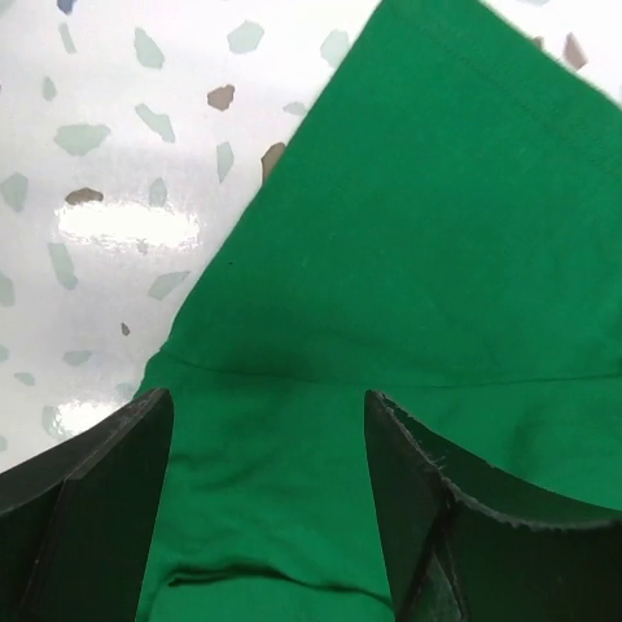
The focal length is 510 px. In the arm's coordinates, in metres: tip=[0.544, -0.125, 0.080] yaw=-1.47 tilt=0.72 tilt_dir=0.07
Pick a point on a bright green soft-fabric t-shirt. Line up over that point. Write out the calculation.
Bright green soft-fabric t-shirt: at (469, 242)
Going straight down, the gripper lands at: (268, 358)
Gap right in the picture ≈ 0.080 m
Gap up in the picture ≈ 0.047 m
Picture right, in the arm's axes = (cos(yaw), sin(yaw)) = (cos(-1.47), sin(-1.47)) = (0.101, -0.995)
Picture up, in the arm's axes = (-sin(yaw), cos(yaw)) = (0.995, 0.101)
Move = gap right * picture right + gap up * picture up = 0.080 * (0.101, -0.995) + 0.047 * (0.995, 0.101) = (0.055, -0.075) m
Target = tip + move = (0.544, -0.125) + (0.055, -0.075) = (0.599, -0.200) m
Distance to move = sqrt(0.055^2 + (-0.075)^2) = 0.093 m
Lined up before moving (within 0.02 m)? 0.093 >= 0.02, so no
